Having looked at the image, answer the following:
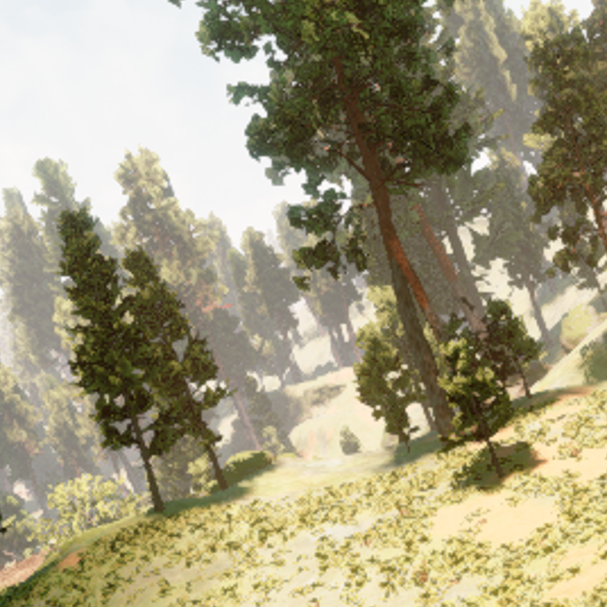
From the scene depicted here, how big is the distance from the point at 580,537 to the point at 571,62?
37502mm

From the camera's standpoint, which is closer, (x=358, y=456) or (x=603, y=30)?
(x=358, y=456)

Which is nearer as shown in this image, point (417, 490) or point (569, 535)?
point (569, 535)

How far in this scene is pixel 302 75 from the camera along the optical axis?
1509 inches

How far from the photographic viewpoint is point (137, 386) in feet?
123

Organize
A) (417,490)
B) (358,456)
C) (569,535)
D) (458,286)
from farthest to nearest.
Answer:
(458,286) → (358,456) → (417,490) → (569,535)

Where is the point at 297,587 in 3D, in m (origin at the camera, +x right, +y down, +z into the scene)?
(-0.09, 11.23, 28.14)

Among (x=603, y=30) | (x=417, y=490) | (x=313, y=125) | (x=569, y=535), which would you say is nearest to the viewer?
(x=569, y=535)

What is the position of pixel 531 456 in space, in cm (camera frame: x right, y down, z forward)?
(1005, 669, 3045)

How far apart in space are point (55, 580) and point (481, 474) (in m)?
20.0

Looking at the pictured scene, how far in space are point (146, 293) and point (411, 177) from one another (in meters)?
17.9

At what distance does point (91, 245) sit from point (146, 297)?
8416mm

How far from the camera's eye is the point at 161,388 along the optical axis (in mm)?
46211

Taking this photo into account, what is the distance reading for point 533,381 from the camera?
67.2 meters

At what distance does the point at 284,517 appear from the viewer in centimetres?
3516

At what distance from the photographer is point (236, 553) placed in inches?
1285

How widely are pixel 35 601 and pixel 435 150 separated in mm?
28251

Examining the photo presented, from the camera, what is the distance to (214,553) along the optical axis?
109 feet

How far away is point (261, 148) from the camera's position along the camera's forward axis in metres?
37.0

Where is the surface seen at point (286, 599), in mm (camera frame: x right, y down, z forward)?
(-524, 11526, 27811)

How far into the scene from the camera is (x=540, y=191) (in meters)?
47.6

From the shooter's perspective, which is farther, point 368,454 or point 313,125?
point 368,454

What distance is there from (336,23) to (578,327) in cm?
4762
